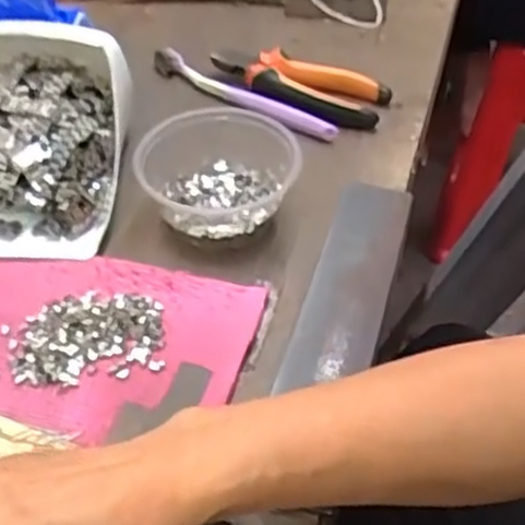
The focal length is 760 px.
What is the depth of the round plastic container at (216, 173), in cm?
52.5
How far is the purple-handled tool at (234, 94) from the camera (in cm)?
61.9
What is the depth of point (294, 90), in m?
0.610
